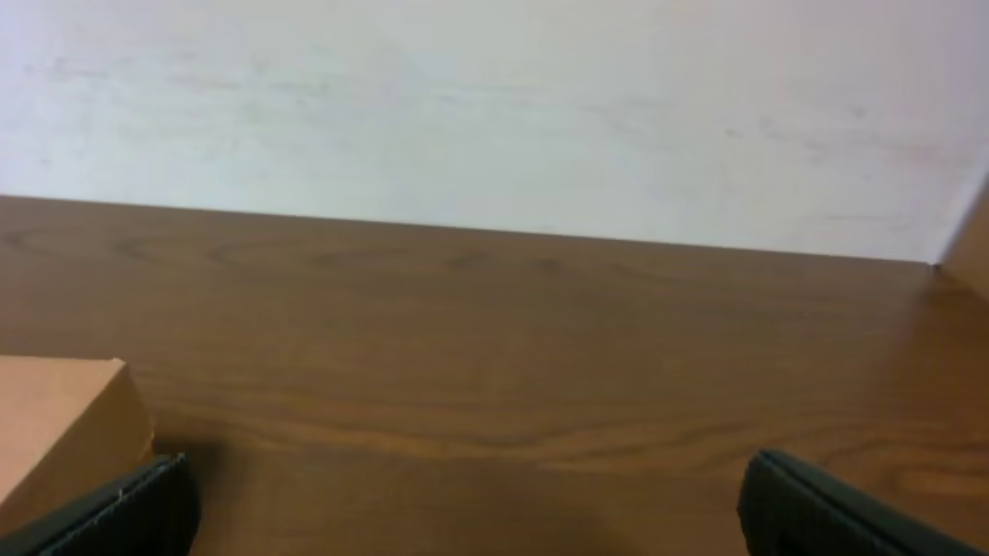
Compute the distance along the gripper's forward axis from the finger tips to the box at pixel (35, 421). (Unit: cm) Leave out the unit.
7.9
left or right of the jaws: the box
left
